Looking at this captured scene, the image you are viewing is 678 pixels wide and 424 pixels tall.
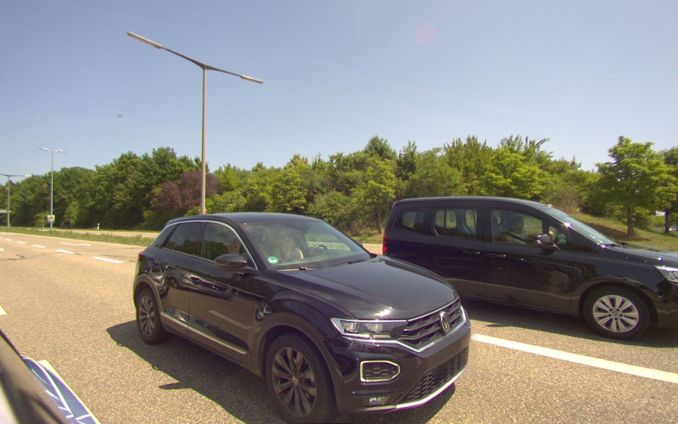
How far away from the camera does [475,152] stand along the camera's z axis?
32257 millimetres

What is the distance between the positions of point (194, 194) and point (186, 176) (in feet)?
9.68

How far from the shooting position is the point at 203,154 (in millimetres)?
17102

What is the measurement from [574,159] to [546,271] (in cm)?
4334

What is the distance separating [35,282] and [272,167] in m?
41.9

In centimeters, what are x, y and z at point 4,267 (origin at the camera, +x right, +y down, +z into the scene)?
(-1080, 180, 1157)

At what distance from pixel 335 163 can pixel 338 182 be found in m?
2.51

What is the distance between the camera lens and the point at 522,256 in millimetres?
4912

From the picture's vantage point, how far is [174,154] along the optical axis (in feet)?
188

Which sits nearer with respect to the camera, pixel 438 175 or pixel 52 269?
pixel 52 269

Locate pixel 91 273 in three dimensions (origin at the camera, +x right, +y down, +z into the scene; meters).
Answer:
(-6.72, 1.70, 9.78)

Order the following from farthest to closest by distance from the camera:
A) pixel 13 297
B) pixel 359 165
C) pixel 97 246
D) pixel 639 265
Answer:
pixel 359 165
pixel 97 246
pixel 13 297
pixel 639 265

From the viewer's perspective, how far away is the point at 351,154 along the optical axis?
122ft

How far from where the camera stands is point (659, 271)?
4327mm

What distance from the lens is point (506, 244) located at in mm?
5079

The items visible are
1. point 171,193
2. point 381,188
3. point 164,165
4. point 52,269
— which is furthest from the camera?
point 164,165

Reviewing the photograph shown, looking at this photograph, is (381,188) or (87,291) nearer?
(87,291)

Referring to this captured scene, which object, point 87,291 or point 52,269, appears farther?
point 52,269

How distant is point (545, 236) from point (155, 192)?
188ft

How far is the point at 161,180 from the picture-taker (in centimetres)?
5615

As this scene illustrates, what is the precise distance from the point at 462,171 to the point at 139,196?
48.1m

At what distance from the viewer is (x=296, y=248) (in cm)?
438

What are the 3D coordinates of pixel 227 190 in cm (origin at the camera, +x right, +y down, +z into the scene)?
(-1465, -275, 4874)
